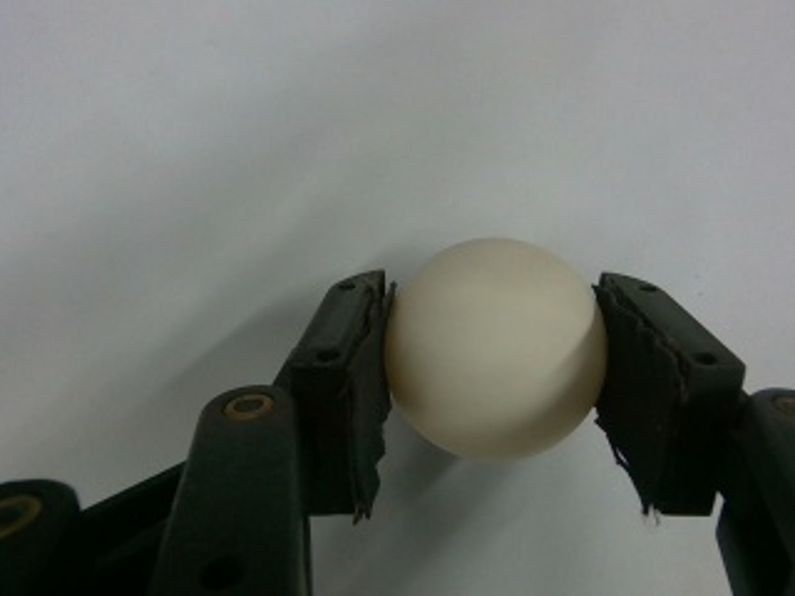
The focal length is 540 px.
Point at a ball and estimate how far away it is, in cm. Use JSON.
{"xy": [495, 341], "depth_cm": 7.5}
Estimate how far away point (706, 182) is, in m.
0.142
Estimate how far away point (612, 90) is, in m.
0.145
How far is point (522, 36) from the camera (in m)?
0.145
